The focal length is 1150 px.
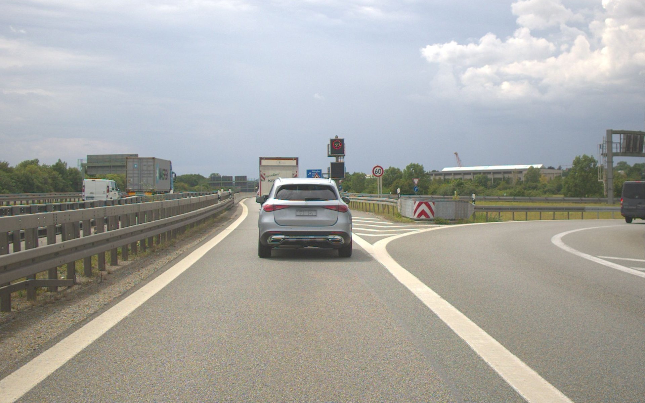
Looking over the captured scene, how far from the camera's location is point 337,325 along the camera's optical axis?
481 inches

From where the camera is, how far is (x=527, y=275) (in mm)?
18924

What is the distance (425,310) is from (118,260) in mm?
10293

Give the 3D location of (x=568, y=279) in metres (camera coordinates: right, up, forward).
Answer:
(3.91, -1.28, 18.16)

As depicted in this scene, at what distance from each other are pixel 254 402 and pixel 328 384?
36.7 inches

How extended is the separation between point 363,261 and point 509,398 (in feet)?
45.6

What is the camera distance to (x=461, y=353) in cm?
1020

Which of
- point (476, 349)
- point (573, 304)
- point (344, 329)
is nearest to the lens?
point (476, 349)

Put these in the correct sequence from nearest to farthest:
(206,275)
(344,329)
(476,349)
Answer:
(476,349), (344,329), (206,275)

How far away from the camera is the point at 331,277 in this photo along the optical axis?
18.1 m

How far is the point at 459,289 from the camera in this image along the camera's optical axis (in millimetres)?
16177

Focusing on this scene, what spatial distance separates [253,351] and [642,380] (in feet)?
11.0

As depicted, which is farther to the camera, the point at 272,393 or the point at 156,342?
the point at 156,342

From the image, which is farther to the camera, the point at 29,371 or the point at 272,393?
the point at 29,371

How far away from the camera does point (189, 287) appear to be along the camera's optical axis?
54.8 ft

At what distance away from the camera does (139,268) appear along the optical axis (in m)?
21.2

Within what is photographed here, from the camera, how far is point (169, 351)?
33.5 ft

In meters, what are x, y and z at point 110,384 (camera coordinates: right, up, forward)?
(-1.57, -1.39, 8.59)

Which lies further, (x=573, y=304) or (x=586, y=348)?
(x=573, y=304)

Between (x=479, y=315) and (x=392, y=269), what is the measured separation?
6.56 meters

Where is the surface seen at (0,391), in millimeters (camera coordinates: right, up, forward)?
(-2327, -1403, 8379)

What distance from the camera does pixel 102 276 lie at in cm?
1918

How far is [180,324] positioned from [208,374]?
3144mm
